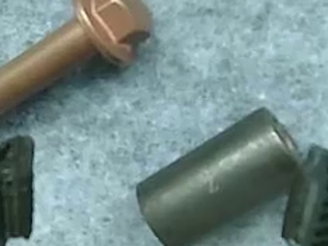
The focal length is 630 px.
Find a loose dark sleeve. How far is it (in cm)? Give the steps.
Location: (216, 179)
Endpoints: (150, 227), (290, 139)
Apparent size = √((290 - 150)² + (227 - 139)²) = 165 px
Actual size ≈ 3.4 cm
Depth = focal length · actual size / apparent size = 630 · 3.4 / 165 = 13.0 cm
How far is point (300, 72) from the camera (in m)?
0.136
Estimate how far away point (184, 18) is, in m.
0.141
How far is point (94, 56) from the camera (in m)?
0.147
